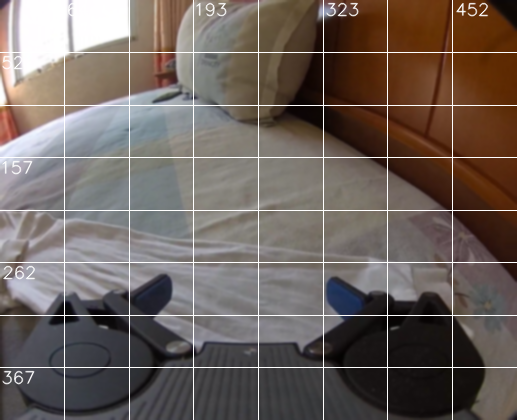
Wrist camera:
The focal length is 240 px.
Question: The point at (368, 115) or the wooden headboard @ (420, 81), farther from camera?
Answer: the point at (368, 115)

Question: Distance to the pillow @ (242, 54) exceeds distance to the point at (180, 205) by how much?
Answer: about 0.146 m

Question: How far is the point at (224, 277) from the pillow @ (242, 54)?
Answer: about 0.452 m

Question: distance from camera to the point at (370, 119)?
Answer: about 0.359 m

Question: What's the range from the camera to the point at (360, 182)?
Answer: about 0.301 m

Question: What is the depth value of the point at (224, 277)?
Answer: about 0.190 m

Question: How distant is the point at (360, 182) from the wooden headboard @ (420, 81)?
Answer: about 0.204 m

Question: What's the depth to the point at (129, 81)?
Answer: about 1.766 m

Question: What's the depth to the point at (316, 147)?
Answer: about 0.393 m

